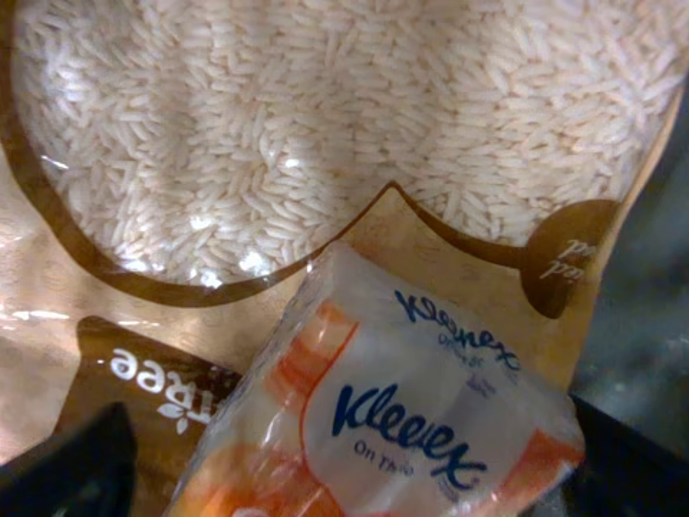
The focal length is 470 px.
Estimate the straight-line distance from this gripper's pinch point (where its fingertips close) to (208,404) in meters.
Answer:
0.032

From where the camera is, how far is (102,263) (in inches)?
4.00

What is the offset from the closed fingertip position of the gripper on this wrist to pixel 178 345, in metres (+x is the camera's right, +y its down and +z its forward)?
(-0.036, -0.015, 0.007)

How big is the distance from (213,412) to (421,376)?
0.195 feet

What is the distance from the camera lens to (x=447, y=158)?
0.274ft

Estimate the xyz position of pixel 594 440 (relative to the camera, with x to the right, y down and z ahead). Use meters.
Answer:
(0.043, 0.031, 0.078)

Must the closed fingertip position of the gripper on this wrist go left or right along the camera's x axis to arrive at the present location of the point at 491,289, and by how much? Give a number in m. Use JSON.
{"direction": "right", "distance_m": 0.028}

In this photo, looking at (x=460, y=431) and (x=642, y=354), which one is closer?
(x=460, y=431)

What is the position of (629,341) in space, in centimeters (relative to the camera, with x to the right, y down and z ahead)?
(7.1, 2.1, 11.6)

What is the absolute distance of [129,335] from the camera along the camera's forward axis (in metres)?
0.104

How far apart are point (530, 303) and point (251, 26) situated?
0.073m

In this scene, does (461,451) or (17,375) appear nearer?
(461,451)

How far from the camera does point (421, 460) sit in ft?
0.225

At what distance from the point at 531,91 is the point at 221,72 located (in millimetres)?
57

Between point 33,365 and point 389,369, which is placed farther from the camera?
point 33,365

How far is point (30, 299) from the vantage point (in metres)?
0.106

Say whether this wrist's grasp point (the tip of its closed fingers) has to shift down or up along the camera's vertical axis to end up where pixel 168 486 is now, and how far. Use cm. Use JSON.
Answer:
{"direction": "down", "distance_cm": 2.2}

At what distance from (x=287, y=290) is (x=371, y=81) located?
43 mm

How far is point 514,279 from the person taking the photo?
0.282 ft

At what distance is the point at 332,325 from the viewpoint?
68mm

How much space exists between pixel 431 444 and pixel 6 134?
0.105 meters

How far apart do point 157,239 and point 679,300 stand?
12.3 cm

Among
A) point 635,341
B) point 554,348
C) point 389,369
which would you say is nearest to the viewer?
point 389,369

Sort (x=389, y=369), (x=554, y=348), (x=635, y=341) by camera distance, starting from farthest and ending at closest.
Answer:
1. (x=635, y=341)
2. (x=554, y=348)
3. (x=389, y=369)

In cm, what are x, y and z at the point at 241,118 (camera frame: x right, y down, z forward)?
(-2.0, -2.7, 9.0)

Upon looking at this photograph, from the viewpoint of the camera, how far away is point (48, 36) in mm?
93

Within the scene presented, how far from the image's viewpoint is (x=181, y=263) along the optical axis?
0.321ft
